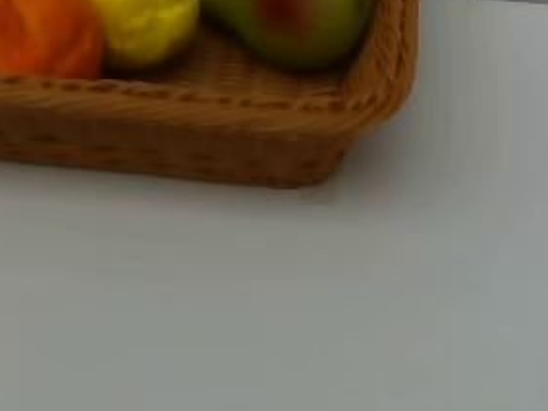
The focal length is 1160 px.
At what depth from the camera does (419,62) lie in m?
0.62

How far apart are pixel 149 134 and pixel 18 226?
0.07 metres

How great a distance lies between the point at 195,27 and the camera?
0.59 metres

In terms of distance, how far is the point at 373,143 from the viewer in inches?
22.23

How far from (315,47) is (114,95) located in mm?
124

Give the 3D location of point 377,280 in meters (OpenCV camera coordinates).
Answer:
(0.044, 0.032, 0.493)

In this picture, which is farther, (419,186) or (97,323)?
(419,186)

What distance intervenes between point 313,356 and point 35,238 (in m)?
0.14

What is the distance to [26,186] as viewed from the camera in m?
0.54

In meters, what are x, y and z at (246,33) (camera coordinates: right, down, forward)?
(-0.014, -0.085, 0.587)

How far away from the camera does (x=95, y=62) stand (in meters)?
0.55

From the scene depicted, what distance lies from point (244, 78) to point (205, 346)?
7.09 inches

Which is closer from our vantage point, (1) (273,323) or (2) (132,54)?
(1) (273,323)

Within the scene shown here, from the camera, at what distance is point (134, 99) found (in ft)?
1.57

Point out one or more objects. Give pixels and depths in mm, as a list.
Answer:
- tan basket (95, 126): 502 mm

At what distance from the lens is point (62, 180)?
53.8cm

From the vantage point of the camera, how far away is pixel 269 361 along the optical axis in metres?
0.46

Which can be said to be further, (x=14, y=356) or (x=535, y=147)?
(x=535, y=147)
